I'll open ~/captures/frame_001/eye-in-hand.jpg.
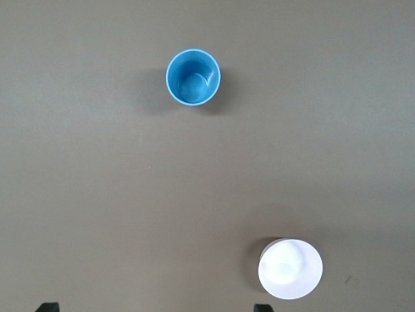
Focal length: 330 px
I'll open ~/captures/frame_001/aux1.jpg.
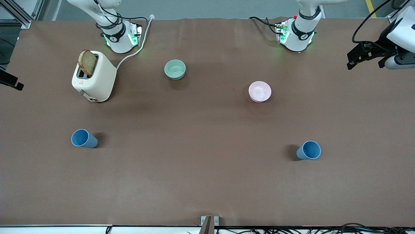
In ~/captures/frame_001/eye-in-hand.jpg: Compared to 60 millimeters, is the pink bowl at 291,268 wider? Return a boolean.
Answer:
True
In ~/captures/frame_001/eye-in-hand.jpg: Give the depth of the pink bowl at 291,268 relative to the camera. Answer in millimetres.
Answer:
About 636 millimeters.
